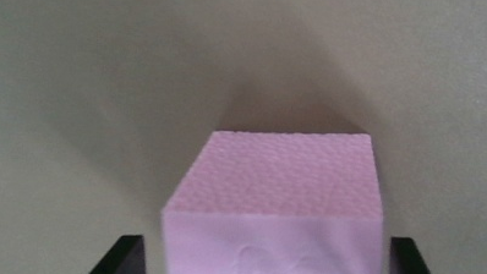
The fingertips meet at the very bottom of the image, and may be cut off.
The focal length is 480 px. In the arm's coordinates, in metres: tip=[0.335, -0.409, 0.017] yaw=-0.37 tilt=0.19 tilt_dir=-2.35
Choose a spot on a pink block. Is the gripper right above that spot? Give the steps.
Pink block: at (272, 219)
Going straight down, the gripper lands at: (266, 268)
Offset right in the picture ≈ 0.008 m
Offset up in the picture ≈ 0.038 m
Picture right, in the arm's axes = (cos(yaw), sin(yaw)) = (cos(-0.37), sin(-0.37)) = (0.932, -0.362)
Picture up, in the arm's axes = (-sin(yaw), cos(yaw)) = (0.362, 0.932)
Move = offset right × picture right + offset up × picture up = 0.008 × (0.932, -0.362) + 0.038 × (0.362, 0.932) = (0.021, 0.033) m
New position = tip + move = (0.335, -0.409) + (0.021, 0.033) = (0.356, -0.376) m
Distance to move = √(0.021² + 0.033²) = 0.039 m
Lined up (within 0.02 m)? 0.039 ≥ 0.02, so no
